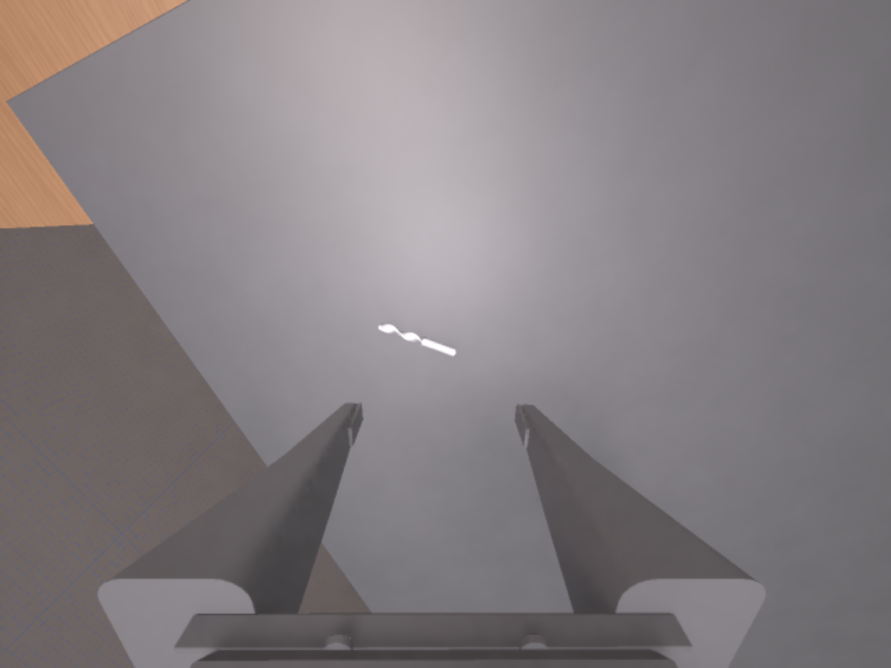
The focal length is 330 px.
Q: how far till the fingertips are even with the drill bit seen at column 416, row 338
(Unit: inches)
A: about 5.9 in
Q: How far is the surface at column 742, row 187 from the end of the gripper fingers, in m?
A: about 0.292 m
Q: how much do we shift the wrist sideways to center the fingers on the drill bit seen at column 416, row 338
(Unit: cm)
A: 2.1 cm to the left
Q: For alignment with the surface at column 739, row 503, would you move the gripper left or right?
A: right
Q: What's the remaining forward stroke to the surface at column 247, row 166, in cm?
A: about 15.8 cm
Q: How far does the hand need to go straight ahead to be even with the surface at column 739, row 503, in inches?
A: about 5.9 in
